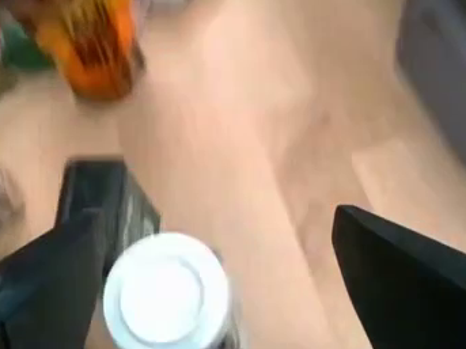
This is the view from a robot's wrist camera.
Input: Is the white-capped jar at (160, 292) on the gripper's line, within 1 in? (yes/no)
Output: no
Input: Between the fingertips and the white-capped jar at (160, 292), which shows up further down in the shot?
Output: the white-capped jar at (160, 292)
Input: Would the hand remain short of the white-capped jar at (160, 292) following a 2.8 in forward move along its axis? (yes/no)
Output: no
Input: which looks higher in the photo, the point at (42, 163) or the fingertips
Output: the point at (42, 163)
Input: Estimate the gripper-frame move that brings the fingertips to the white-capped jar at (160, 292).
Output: left: 0.6 in, then down: 1.7 in, then forward: 1.2 in
